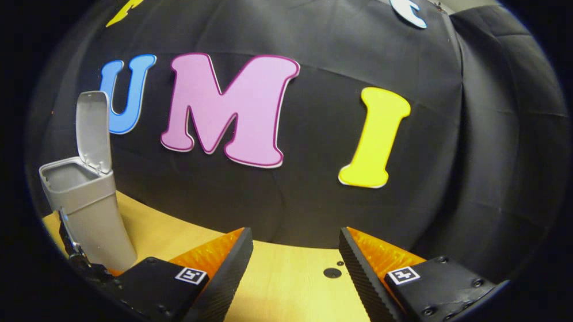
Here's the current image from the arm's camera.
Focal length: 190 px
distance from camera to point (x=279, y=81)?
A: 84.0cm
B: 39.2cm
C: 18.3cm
B
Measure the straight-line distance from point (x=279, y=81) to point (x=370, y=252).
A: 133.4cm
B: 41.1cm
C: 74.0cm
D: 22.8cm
B
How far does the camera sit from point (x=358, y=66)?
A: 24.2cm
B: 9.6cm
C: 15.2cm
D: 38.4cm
D
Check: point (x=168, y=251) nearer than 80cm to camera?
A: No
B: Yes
B
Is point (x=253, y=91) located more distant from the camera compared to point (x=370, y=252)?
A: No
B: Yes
B
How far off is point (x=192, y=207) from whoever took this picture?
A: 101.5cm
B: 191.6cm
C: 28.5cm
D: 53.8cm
D
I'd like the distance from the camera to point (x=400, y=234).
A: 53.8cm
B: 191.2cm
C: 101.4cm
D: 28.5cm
A
